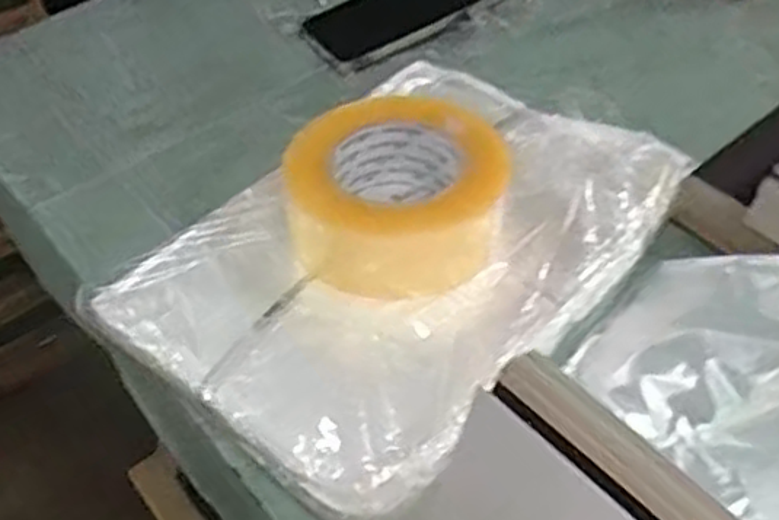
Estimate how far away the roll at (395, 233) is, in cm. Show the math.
Opposite edges: (281, 169), (511, 169)
Physical size: about 13.8 cm
Size in pixels = 511 - 281 = 230 px
Focal length: about 890 px
Depth = focal length * physical size / size in pixels = 890 * 13.8 / 230 = 53.4 cm
